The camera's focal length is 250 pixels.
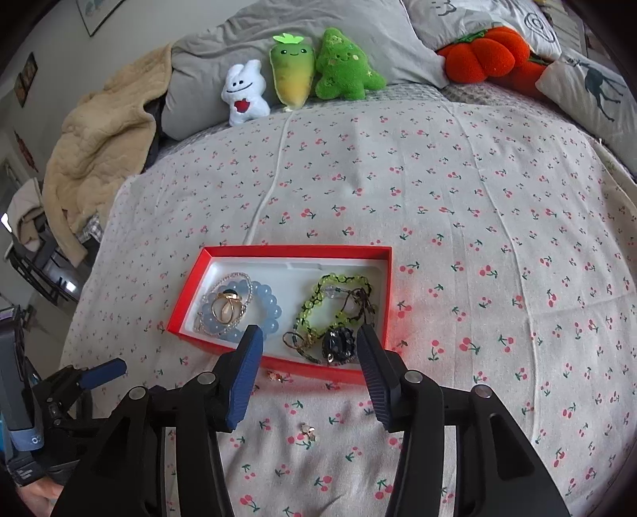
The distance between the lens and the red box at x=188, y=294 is 21 centimeters.
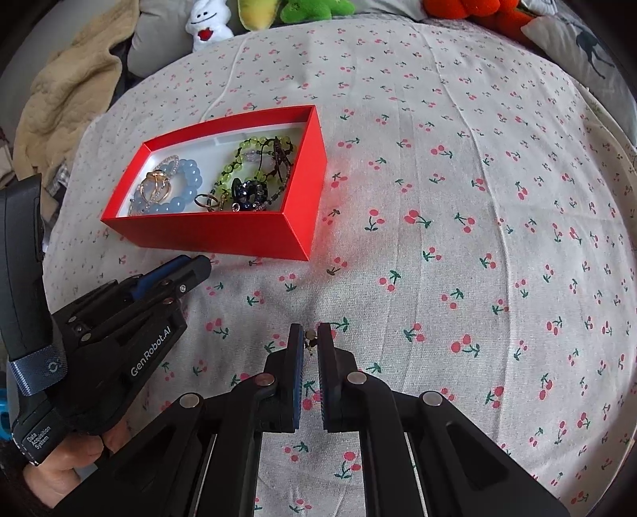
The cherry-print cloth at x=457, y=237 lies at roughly 14 centimeters from the camera.
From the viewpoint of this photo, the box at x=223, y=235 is 14 centimeters away.
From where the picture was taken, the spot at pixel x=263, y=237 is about 14 centimeters away.
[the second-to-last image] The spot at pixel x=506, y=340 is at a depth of 15 centimeters.
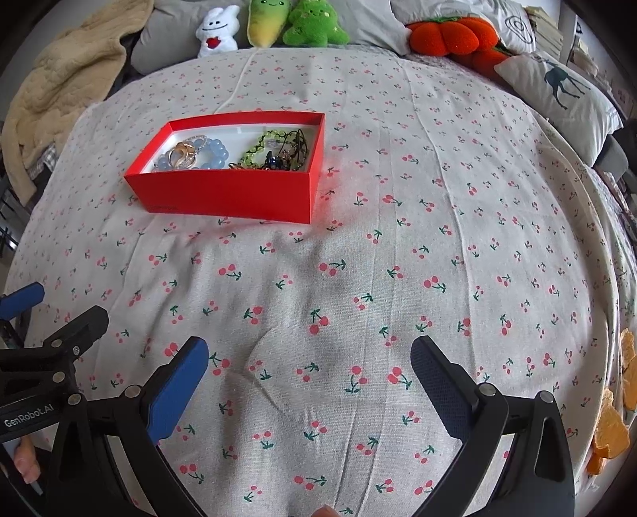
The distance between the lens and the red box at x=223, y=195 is 19 centimeters.
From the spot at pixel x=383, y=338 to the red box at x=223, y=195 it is 16 centimeters.
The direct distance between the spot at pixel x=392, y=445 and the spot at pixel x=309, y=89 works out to 43 centimeters.
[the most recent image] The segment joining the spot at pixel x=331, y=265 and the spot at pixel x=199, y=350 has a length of 11 centimeters.
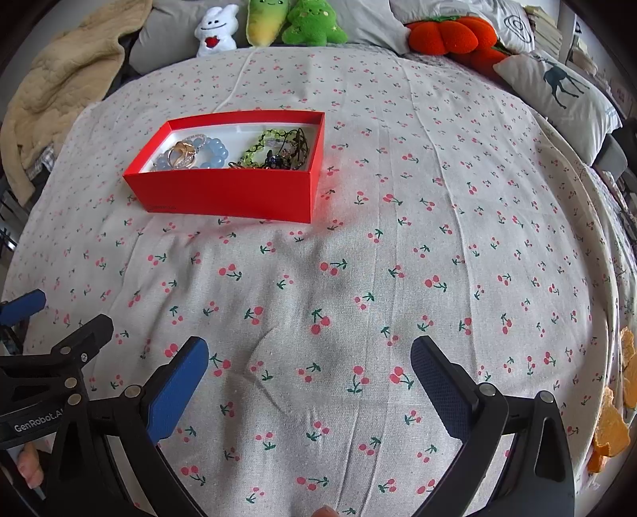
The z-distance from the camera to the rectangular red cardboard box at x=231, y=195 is 18 centimeters.
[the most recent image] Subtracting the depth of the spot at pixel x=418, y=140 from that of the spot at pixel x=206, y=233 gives -6 centimeters.
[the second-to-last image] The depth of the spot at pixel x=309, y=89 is 30 centimeters.
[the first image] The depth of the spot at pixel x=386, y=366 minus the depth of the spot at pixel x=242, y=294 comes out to -12 centimeters.
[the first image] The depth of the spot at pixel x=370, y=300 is 17 centimeters.
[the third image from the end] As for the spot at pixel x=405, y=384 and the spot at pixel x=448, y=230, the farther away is the spot at pixel x=448, y=230.
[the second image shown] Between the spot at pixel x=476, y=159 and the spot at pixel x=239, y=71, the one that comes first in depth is the spot at pixel x=476, y=159.
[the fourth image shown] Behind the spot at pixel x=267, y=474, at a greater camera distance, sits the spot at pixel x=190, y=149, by 9 centimeters.
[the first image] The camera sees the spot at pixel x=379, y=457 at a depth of 13 centimeters.
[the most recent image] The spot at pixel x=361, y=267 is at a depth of 18 centimeters.
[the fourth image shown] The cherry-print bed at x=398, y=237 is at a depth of 19 centimeters.
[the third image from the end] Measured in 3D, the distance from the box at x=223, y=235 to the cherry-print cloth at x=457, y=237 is 15 centimeters.
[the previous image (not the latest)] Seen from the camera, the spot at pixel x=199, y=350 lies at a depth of 9 centimeters.
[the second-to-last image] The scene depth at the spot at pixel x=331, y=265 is 18 centimeters.
